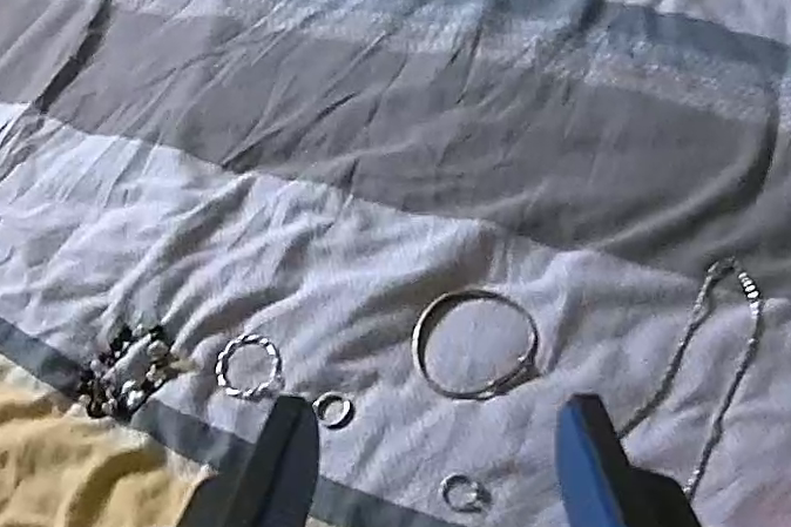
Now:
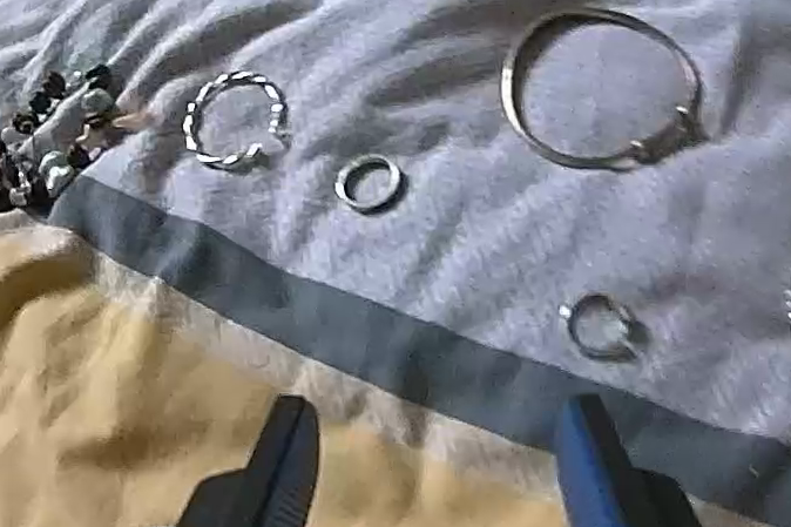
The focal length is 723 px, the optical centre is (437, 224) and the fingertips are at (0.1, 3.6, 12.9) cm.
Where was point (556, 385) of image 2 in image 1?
[435, 526]
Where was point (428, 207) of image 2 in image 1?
[366, 425]
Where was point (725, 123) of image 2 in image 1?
[552, 363]
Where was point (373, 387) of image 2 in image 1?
out of view
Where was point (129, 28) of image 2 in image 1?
[174, 296]
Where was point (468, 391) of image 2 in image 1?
out of view
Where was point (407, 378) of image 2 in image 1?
[354, 523]
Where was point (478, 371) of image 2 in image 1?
[393, 519]
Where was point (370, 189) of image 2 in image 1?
[332, 413]
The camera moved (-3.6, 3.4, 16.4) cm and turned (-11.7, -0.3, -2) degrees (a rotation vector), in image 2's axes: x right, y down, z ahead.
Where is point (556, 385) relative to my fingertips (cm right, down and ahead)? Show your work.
In image 1: (435, 526)
Lens distortion: noticeable, but triangulation still works here
Without the rotation = (435, 526) rotated by (11.7, 0.3, 2) degrees = (431, 364)
Disparity in x = 431 - 556 = -125 px
Pixels from centre = 431 - 437 = -6 px
Depth = (focal length * move right - pixels from centre * move ahead) / disparity = (723 * (-3.6) - (-6) * 16.4) / (-125) = (-2602.8 - (-98.4)) / (-125) = -2504.4 / (-125) = 20.0 cm
Right of the camera ~ 3.4 cm
Down from the camera ~ 4.6 cm
Offset = (right, down, depth) - fingertips = (3.4, 4.6, 20.0) - (0.1, 3.6, 12.9) = (3.3, 1.0, 7.1) cm
Would closing now pinch that exact spot? no
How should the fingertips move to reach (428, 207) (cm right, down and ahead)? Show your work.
In image 1: (366, 425)
Lens distortion: too large to triangulate
Estimated depth ~ 23.2 cm
Right of the camera = (x - centre x) * depth / focal length = (428 - 437) * 23.2 / 723 = -0.3 cm
Down from the camera = (y - centre y) * depth / focal length = (207 - 224) * 23.2 / 723 = -0.5 cm
Offset = (right, down, depth) - fingertips = (-0.3, -0.5, 23.2) - (0.1, 3.6, 12.9) = (-0.4, -4.1, 10.3) cm
Would closing now pinch that exact spot? no
